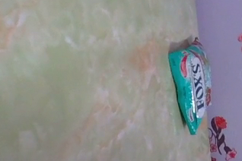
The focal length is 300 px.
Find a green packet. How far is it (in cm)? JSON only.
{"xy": [194, 89], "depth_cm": 46.2}
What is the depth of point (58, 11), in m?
0.223
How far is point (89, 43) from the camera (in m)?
0.258
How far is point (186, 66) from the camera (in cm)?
44.9
